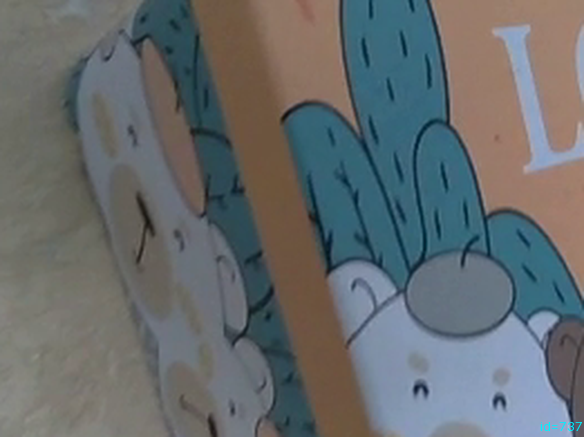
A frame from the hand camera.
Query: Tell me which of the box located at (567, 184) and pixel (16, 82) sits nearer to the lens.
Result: box located at (567, 184)
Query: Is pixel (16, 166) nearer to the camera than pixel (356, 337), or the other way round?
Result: pixel (356, 337)
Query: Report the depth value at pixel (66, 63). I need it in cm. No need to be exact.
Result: 18
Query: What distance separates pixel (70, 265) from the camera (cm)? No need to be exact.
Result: 18
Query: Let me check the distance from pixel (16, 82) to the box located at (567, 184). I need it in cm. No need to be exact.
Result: 11
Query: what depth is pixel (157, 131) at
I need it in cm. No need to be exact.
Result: 16
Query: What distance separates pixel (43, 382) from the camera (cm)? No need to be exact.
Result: 17
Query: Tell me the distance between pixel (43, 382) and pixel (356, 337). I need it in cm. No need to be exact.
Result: 8
